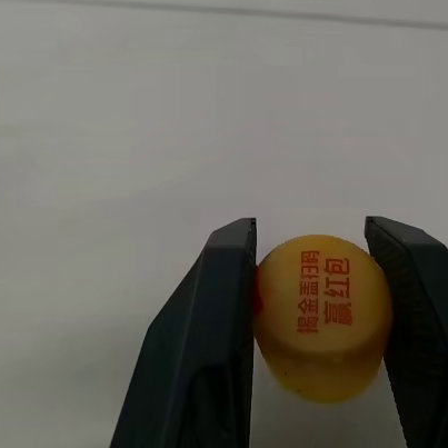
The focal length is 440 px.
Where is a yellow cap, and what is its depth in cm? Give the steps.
Position in the image: (324, 307)
Edges: (318, 400), (328, 236)
Size in pixels = √((328 − 318)² + (400 − 236)²) = 164 px
Real size ≈ 3.0 cm
Depth = focal length × real size / size in pixels = 440 × 3.0 / 164 = 8.0 cm
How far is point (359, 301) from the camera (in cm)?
7.5
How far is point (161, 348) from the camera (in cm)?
6.1
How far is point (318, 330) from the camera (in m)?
0.07
